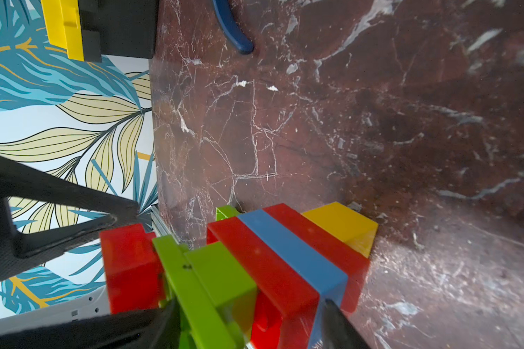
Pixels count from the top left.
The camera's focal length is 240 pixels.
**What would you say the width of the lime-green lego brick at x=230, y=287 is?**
18 millimetres

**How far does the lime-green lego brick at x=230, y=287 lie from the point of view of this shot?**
92 millimetres

